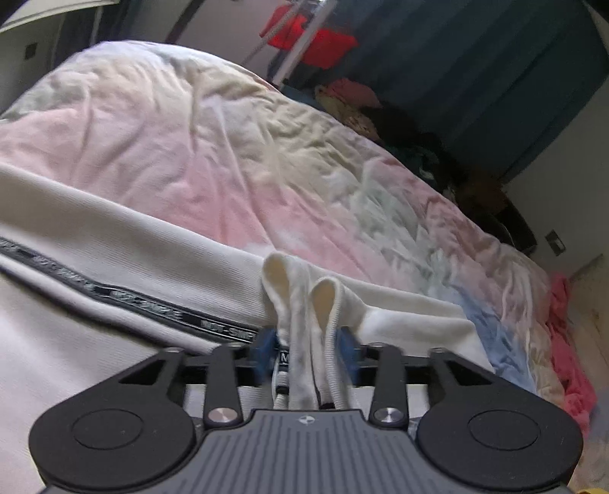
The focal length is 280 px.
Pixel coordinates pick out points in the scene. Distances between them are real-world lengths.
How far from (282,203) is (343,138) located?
0.259 meters

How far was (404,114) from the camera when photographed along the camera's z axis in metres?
1.315

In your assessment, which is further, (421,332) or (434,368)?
(421,332)

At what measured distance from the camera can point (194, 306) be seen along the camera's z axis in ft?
0.518

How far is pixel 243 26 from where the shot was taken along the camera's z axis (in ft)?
3.332

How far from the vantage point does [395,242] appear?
0.397m

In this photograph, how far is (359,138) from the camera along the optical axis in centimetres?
51.6

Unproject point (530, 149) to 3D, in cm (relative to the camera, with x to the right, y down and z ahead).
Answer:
(162.2, -83.5, 144.6)

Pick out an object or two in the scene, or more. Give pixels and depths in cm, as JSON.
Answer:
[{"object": "white garment", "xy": [114, 309], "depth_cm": 12.0}, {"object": "crumpled bedspread", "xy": [228, 152], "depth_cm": 28.5}]

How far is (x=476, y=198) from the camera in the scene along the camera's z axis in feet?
4.755

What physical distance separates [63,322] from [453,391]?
0.159 metres

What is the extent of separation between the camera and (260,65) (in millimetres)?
943

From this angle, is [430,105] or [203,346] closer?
[203,346]

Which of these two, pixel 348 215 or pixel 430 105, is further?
pixel 430 105

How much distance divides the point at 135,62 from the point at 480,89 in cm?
172.7

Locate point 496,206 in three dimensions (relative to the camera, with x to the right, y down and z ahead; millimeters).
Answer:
(1169, -362, 1439)

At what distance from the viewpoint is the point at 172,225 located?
173mm

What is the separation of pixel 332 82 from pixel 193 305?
1336 mm
